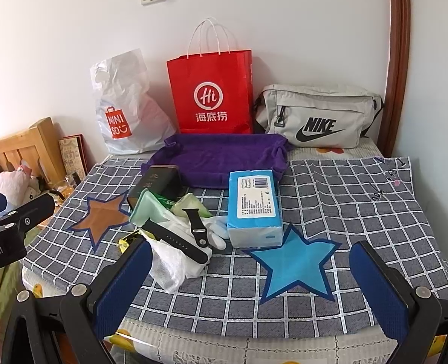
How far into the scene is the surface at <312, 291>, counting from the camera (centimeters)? around 30.6 centimeters
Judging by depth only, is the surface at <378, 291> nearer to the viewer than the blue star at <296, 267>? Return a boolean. true
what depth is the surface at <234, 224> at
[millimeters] around 375 millimeters
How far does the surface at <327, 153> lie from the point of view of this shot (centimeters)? around 61.3 centimeters
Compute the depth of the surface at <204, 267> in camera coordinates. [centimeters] around 37.0 centimeters
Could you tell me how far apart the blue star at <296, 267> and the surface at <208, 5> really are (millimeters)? around 743 millimeters
